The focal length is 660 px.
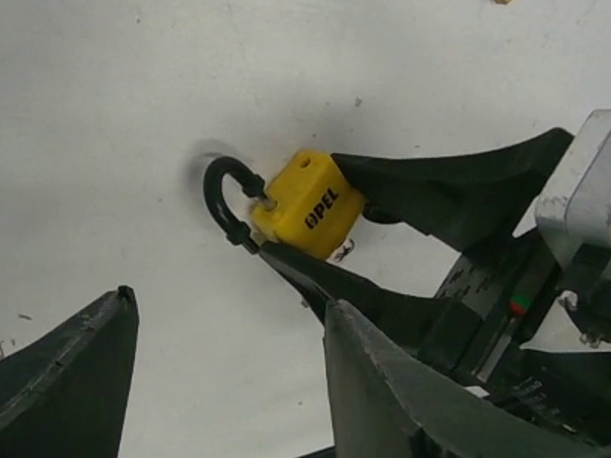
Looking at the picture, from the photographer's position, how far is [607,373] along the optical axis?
0.756 ft

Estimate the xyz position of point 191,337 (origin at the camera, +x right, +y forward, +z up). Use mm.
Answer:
(-56, 318, -53)

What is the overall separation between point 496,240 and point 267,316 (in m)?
0.129

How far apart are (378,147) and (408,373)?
26.6cm

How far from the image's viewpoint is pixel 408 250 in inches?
16.04

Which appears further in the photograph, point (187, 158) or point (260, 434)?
point (260, 434)

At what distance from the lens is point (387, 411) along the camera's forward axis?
0.083 meters

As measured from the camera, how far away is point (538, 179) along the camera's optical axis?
0.796 ft

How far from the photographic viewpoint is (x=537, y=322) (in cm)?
22.4

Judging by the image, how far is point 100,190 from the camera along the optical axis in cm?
25.8

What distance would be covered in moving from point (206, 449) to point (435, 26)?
10.13 inches

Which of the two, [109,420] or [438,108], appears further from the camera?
[438,108]

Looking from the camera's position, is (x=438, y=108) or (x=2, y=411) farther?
(x=438, y=108)

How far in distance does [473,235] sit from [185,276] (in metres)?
0.130

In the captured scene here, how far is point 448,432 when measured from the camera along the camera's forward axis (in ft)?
0.242

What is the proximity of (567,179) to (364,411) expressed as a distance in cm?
11.7

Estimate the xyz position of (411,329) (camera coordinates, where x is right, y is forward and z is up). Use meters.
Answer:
(0.036, 0.233, -0.035)

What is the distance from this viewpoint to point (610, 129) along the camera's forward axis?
0.185m

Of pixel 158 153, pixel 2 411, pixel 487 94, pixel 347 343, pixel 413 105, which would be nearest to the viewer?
pixel 2 411

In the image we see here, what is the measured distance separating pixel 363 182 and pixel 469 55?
0.389 ft

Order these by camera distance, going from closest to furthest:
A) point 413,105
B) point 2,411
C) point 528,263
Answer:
1. point 2,411
2. point 528,263
3. point 413,105

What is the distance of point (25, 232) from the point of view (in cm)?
24.3

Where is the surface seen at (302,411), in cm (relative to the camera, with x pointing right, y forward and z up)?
(-0.3, 39.7, -11.1)
